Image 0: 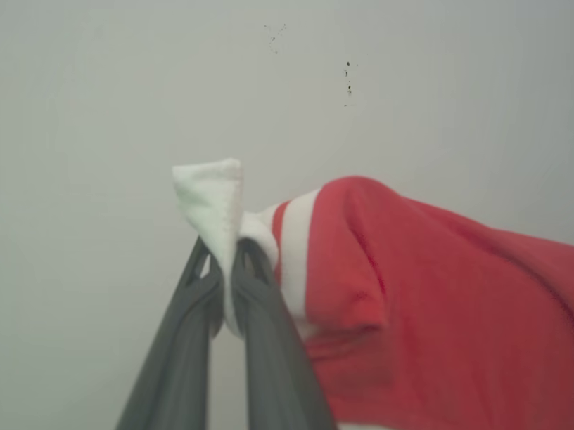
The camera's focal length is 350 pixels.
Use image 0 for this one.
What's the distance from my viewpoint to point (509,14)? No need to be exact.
45 cm

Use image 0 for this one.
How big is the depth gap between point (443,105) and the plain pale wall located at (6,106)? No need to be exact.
14 cm

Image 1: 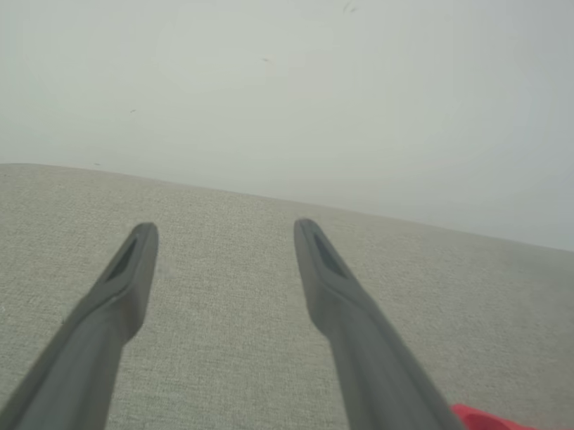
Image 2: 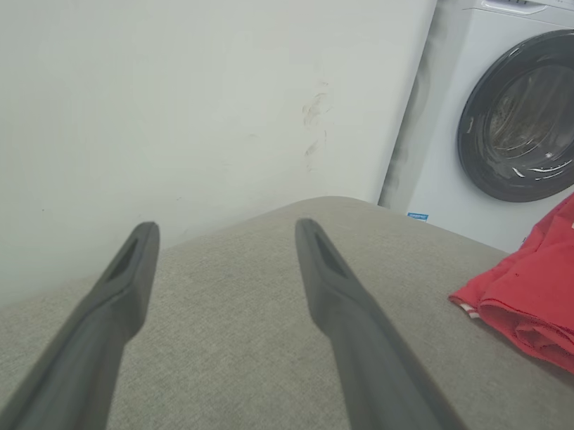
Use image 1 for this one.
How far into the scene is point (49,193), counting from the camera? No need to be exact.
36 cm

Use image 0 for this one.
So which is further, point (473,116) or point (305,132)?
Point (473,116)

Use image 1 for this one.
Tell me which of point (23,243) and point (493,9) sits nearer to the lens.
Point (23,243)

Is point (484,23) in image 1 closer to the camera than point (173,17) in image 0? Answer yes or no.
No

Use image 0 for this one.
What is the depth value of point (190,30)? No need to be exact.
34 cm

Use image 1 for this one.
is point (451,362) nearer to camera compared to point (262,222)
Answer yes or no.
Yes

